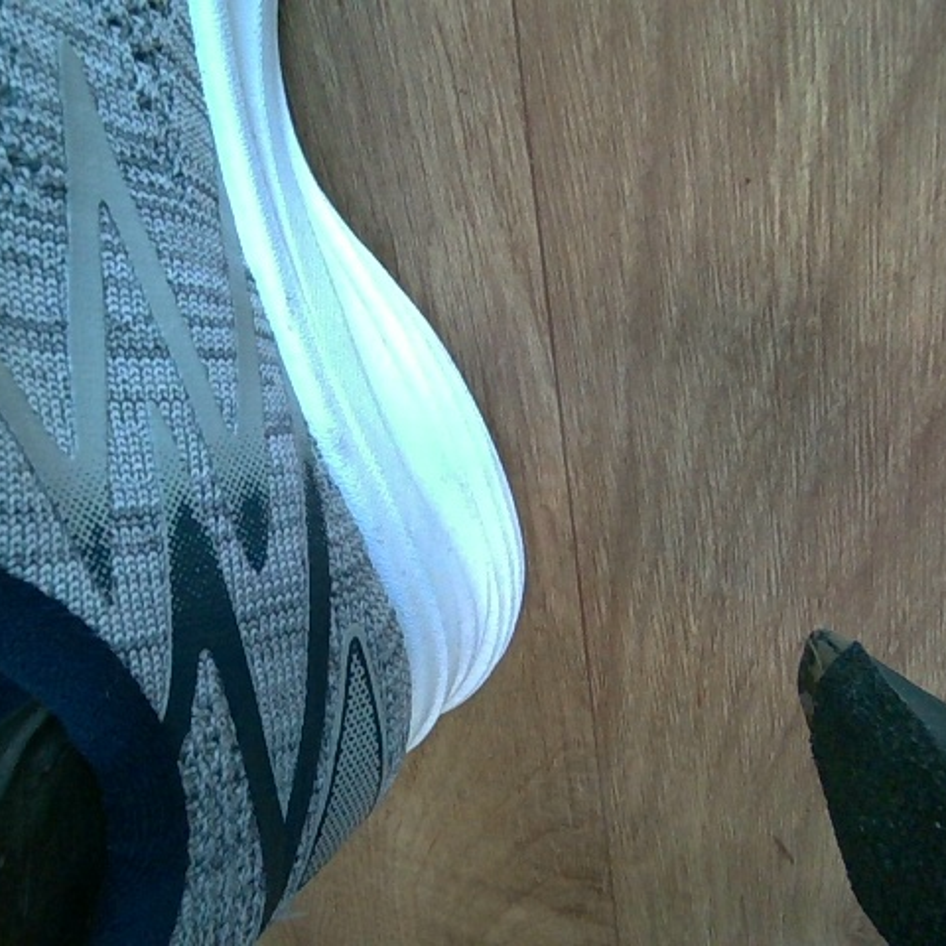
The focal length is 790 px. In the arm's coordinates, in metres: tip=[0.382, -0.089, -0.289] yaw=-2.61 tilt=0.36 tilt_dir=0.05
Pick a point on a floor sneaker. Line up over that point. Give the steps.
Floor sneaker: at (71, 395)
Where the gripper would land: (544, 487)
Error right in the picture ≈ -0.039 m
Error up in the picture ≈ 0.034 m
Picture right, in the arm's axes = (cos(yaw), sin(yaw)) = (cos(-2.61), sin(-2.61)) = (-0.862, -0.507)
Picture up, in the arm's axes = (-sin(yaw), cos(yaw)) = (0.507, -0.862)
Move = error right × picture right + error up × picture up = -0.039 × (-0.862, -0.507) + 0.034 × (0.507, -0.862) = (0.051, -0.010) m
Goal = tip + move = (0.382, -0.089) + (0.051, -0.010) = (0.433, -0.099) m
Distance to move = √(0.051² + (-0.010)²) = 0.052 m
Lined up before moving (within 0.02 m)? 0.052 ≥ 0.02, so no
